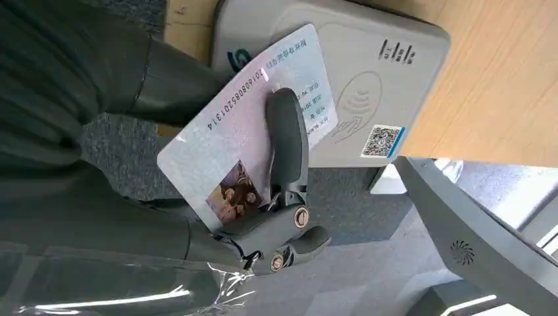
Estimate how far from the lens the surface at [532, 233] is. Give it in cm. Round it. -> 224 cm.
